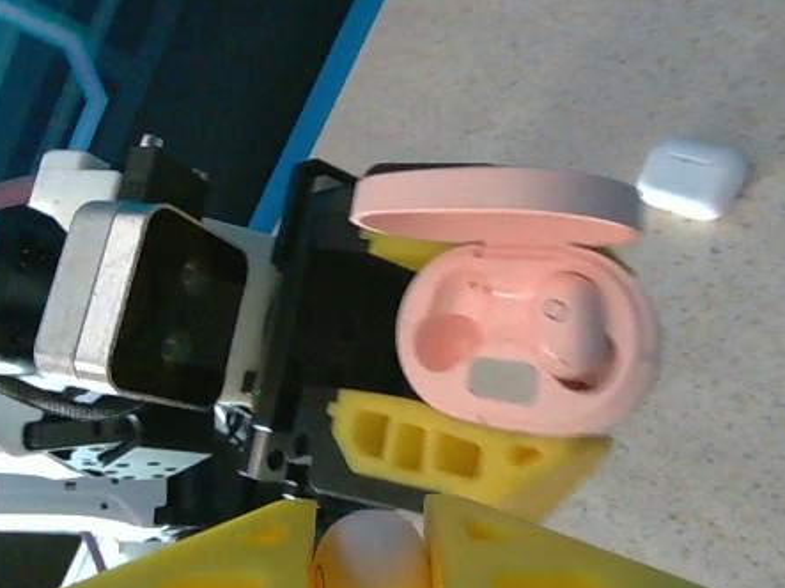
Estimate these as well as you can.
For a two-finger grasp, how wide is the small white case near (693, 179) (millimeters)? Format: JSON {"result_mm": 58}
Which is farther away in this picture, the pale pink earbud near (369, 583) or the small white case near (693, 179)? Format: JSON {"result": "small white case"}
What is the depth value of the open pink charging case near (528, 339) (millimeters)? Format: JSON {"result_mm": 147}
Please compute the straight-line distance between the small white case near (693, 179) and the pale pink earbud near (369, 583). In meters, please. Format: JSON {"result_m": 0.385}
